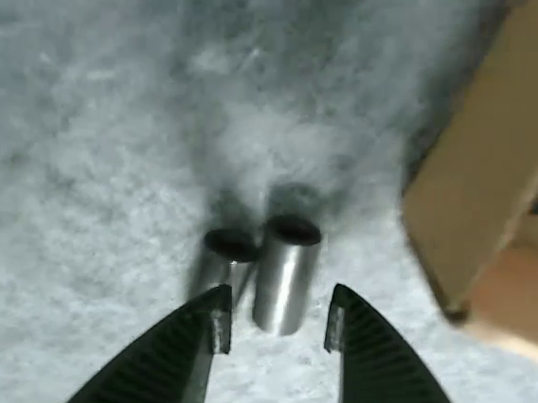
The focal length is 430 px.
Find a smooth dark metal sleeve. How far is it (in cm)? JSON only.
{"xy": [293, 239], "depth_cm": 12.6}
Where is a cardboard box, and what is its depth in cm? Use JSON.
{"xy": [484, 249], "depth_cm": 8.1}
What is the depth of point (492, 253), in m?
0.079
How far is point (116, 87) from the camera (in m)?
0.117
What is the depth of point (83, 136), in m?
0.124
